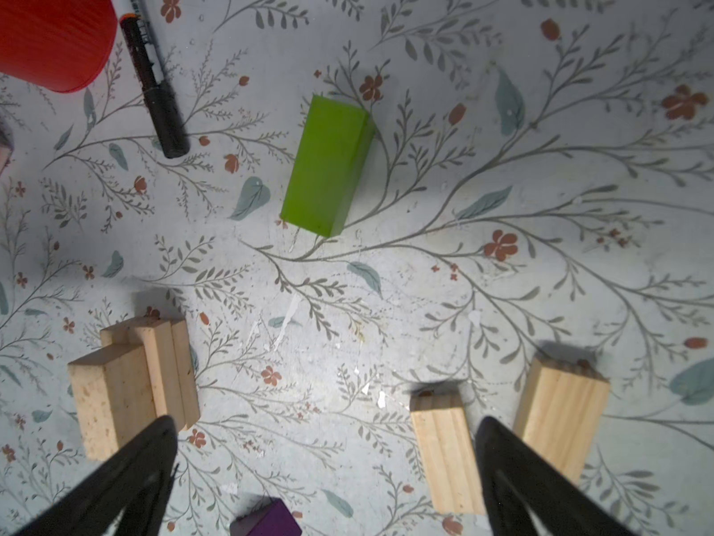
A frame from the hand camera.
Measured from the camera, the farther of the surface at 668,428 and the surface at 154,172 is the surface at 154,172.
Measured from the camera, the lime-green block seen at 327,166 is 0.149 m away.
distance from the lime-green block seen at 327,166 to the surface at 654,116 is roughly 0.150 m
